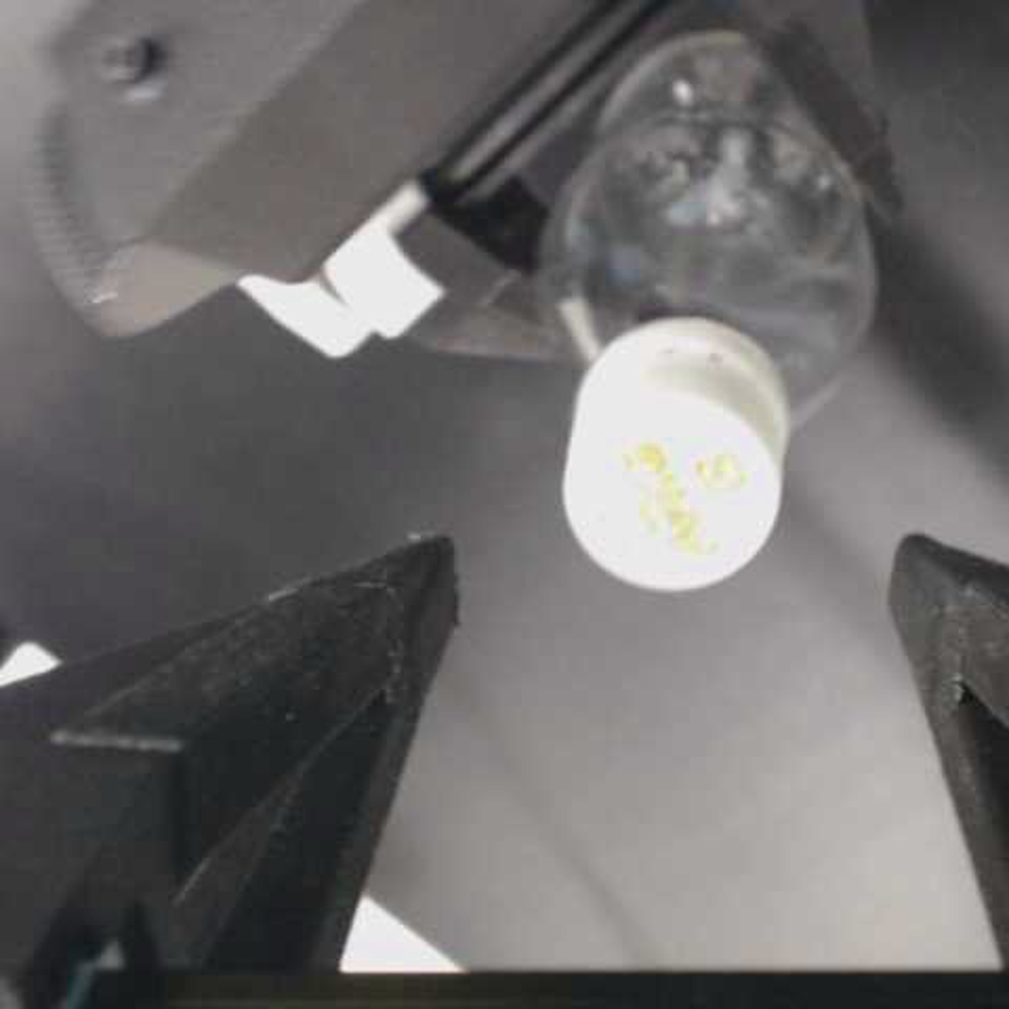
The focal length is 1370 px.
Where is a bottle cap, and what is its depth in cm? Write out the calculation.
Position in the image: (675, 463)
Edge pixels: (657, 590), (696, 317)
Size in the image = sqrt((696 - 657)**2 + (590 - 317)**2) = 276 px
True size ~ 4.2 cm
Depth = focal length * true size / size in the image = 1370 * 4.2 / 276 = 20.8 cm
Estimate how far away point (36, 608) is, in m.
0.473
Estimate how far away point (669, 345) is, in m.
0.202
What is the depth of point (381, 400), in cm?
42.0
